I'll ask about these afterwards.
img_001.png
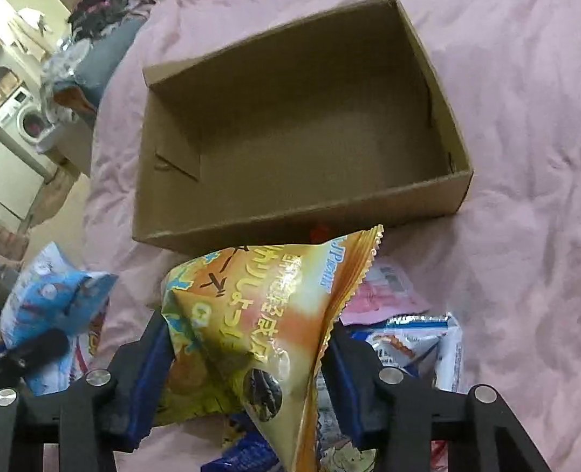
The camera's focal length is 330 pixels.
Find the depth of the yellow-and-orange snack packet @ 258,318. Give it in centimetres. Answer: 9.7 cm, roughly.
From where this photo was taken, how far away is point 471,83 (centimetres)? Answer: Its depth is about 32.2 cm.
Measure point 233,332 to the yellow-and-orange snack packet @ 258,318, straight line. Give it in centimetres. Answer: Approximately 0.9 cm.
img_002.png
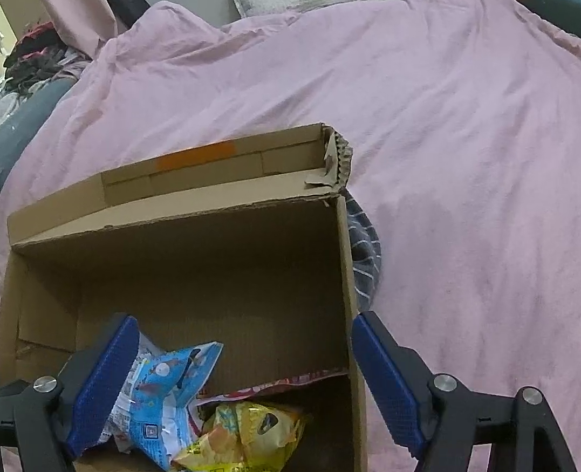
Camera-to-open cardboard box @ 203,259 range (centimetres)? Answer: Looks like 26.3 cm.
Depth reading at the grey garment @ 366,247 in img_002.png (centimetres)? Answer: It's about 29.0 cm away.
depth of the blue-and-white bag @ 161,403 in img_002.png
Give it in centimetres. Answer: About 19.5 cm.
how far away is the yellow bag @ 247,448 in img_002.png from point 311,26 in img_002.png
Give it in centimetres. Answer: Somewhere around 91.7 cm.
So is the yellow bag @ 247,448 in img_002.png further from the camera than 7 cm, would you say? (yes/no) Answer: Yes
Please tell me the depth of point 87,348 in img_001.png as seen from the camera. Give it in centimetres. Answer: It's 18.0 cm away.
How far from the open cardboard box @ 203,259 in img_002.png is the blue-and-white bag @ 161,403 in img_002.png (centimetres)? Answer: About 12.0 cm, straight-line.
